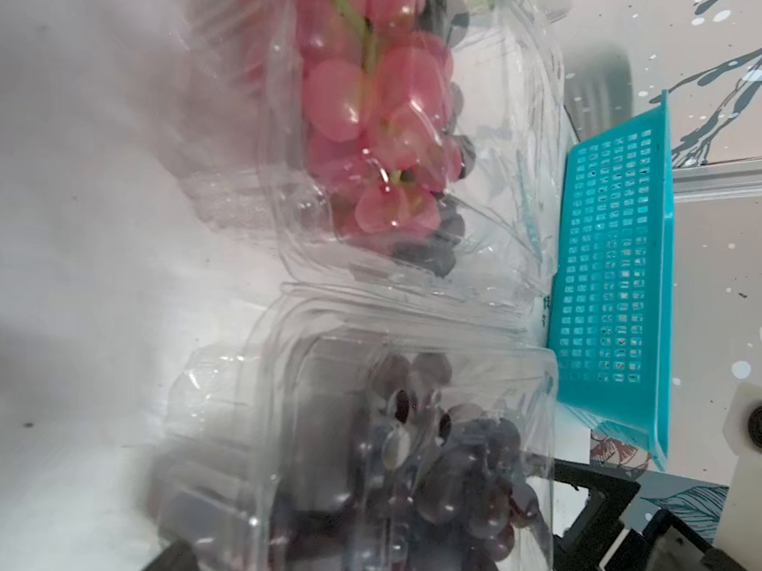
Along where the gripper points, the separation between its tips and the turquoise basket seen at (612,297) is 0.336 m.
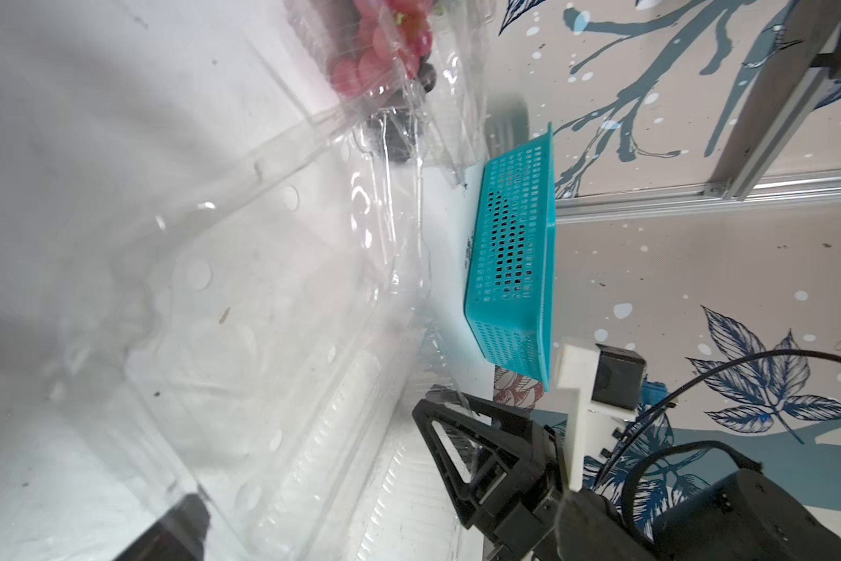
Along where the gripper points, the separation between its tips and the turquoise basket seen at (507,304) is 0.361 m.
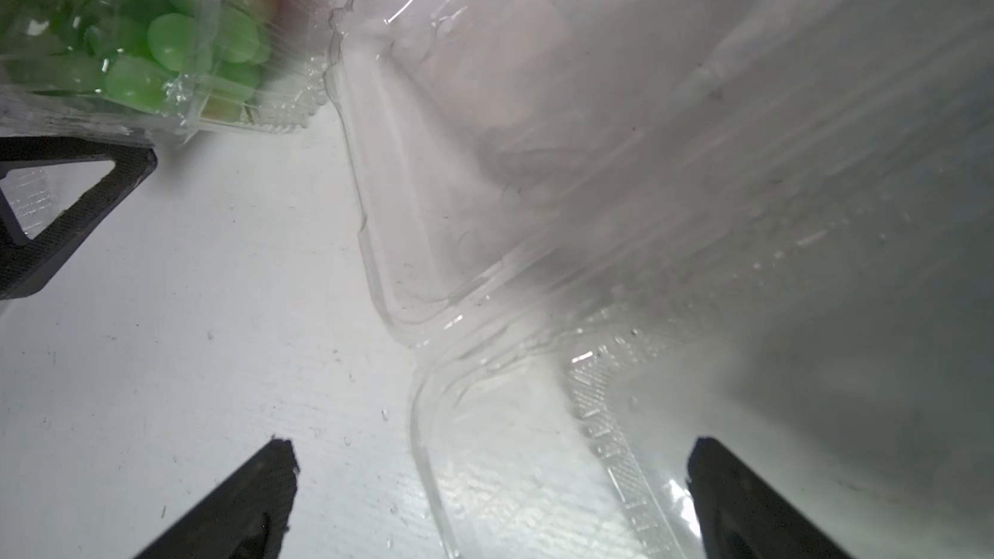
Along where the gripper points, the separation between its tips and the container seen at (703,108) is 0.056 m.
